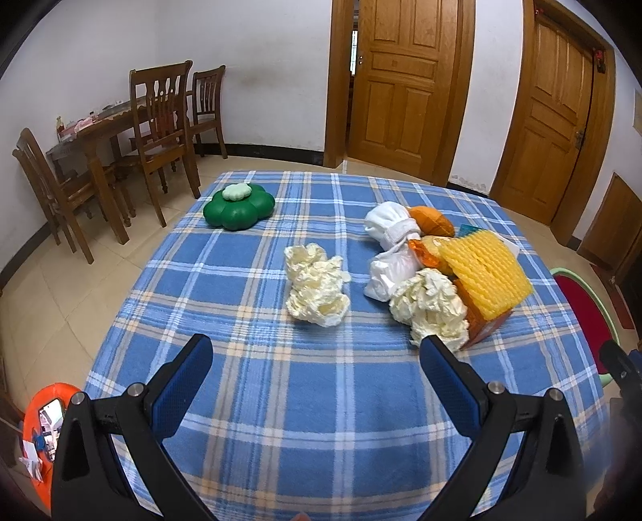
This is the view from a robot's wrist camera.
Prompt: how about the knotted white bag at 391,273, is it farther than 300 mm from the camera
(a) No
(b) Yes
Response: a

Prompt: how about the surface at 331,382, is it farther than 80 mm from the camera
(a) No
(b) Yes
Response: b

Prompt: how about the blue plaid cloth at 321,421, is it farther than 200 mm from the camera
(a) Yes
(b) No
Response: b

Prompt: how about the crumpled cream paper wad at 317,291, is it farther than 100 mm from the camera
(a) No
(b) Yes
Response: b

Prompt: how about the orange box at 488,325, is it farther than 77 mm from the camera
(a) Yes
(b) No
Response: a

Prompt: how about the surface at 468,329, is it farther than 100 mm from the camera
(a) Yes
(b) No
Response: a

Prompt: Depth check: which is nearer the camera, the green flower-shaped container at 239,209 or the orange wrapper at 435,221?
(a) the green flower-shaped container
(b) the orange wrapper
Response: b

